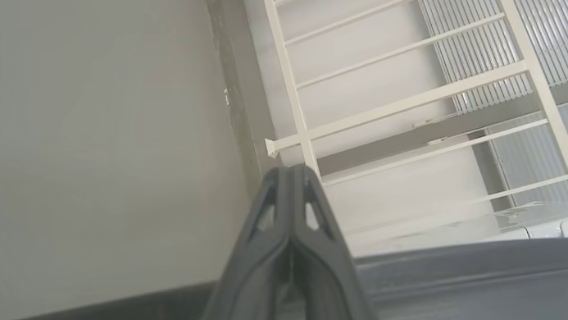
### Give the depth of pixel (103, 6) relative to the camera. Tell me briefly.
Estimated at 34.8 in.

### Give the depth of pixel (227, 182) relative to the camera. Tell me briefly.
Estimated at 45.7 in.

### Give the depth of pixel (67, 50) relative to the camera. Tell me briefly.
Estimated at 29.9 in.

